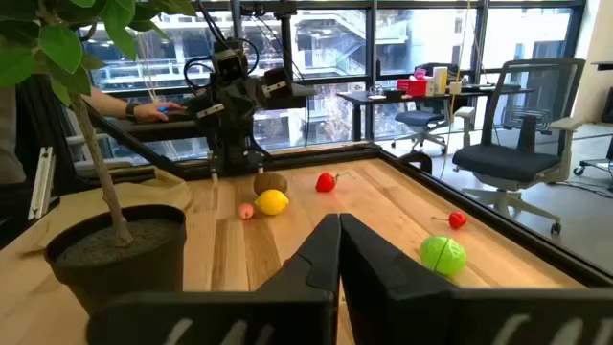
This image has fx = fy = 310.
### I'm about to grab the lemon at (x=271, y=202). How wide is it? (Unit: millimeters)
Maybe 43 millimeters.

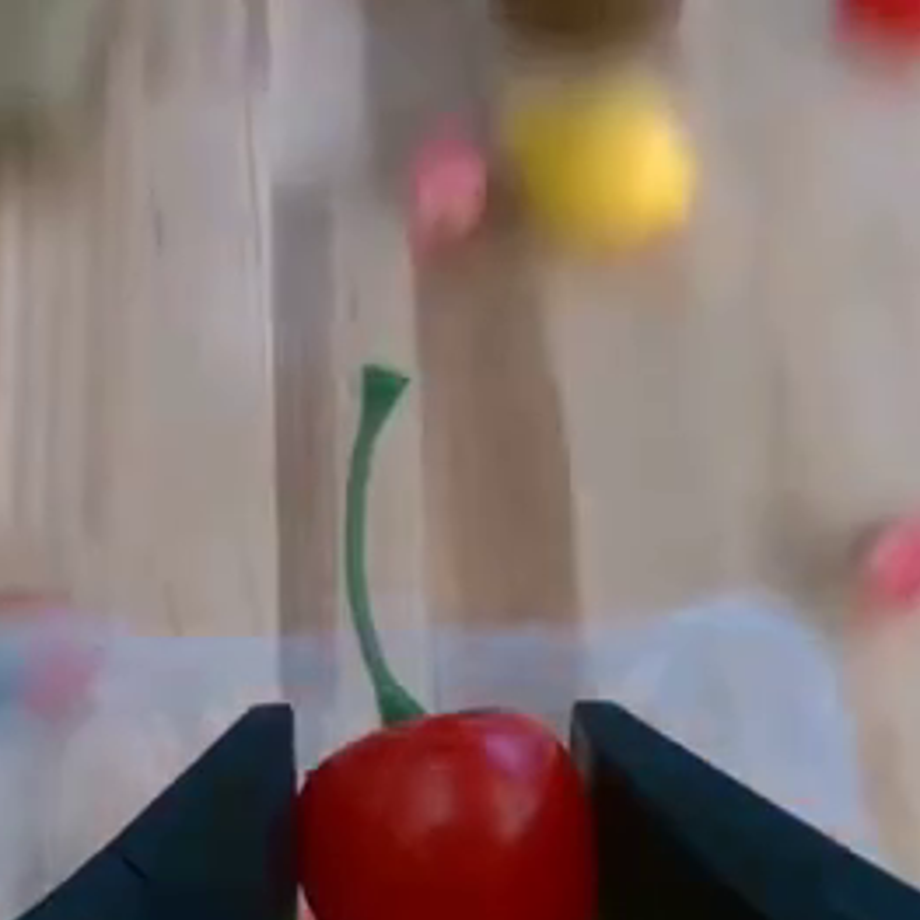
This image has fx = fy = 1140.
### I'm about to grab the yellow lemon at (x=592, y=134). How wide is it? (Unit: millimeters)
Maybe 52 millimeters.

